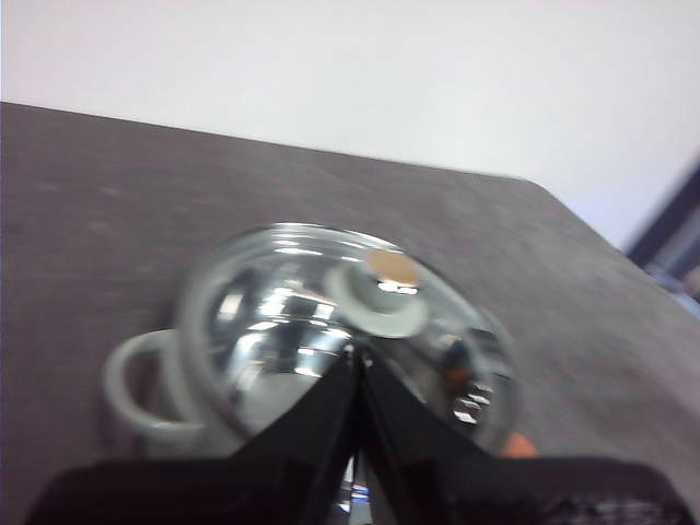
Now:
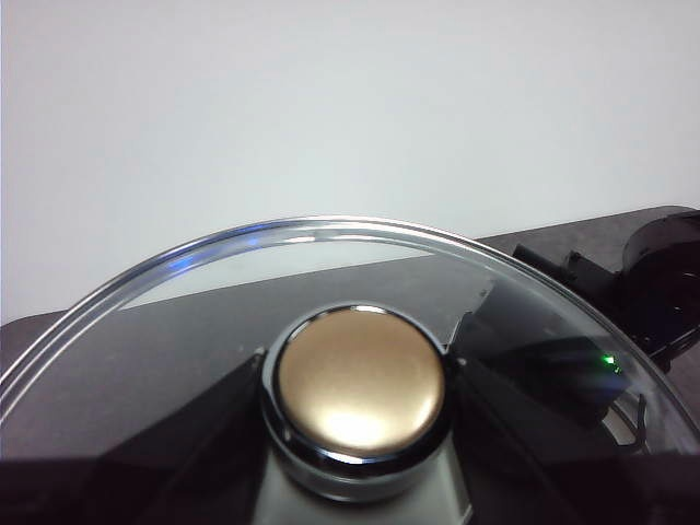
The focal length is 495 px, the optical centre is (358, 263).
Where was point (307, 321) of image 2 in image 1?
moved
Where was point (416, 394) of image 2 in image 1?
moved
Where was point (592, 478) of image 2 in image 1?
on the gripper
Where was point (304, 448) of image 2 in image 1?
moved
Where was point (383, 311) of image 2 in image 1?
moved
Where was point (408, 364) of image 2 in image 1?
moved
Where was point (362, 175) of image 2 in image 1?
[253, 27]
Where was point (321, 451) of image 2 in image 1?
moved
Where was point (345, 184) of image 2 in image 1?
[230, 30]
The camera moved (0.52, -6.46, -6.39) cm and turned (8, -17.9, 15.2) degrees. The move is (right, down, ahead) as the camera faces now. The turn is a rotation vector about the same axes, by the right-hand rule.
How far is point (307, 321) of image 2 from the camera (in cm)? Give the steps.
Same point in image 1: it moved, so can't triangulate
Depth by eye ≈ 11.6 cm
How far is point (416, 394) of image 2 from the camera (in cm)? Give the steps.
Same point in image 1: it moved, so can't triangulate
Depth by eye ≈ 10.3 cm
